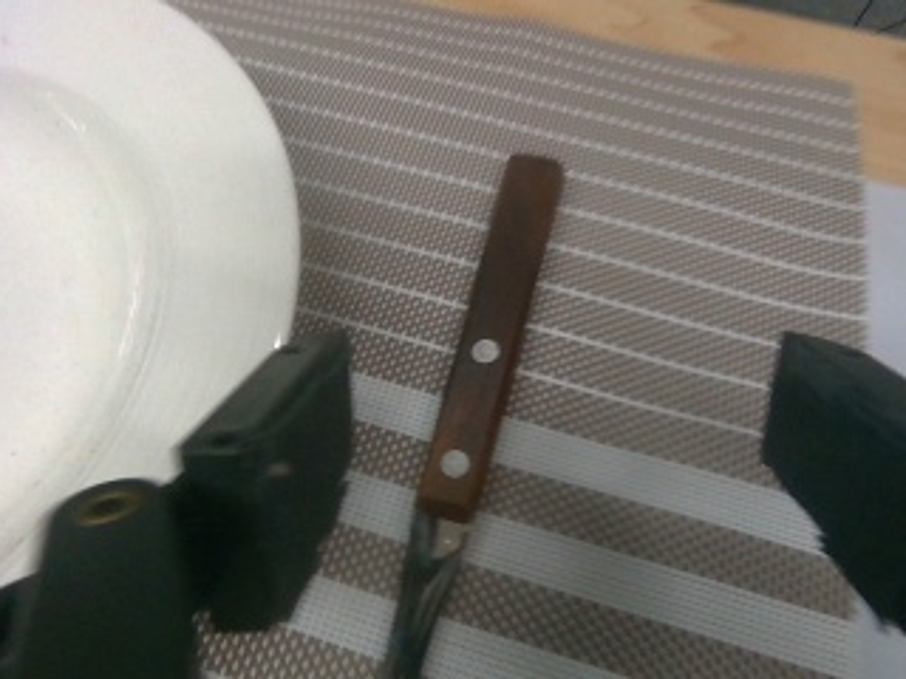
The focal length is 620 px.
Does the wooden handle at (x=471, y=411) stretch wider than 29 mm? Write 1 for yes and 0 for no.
0
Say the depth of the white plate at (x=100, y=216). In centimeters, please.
14.9 cm
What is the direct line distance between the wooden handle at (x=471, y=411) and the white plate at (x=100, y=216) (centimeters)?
10.3 cm
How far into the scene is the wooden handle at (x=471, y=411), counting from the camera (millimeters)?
136 mm
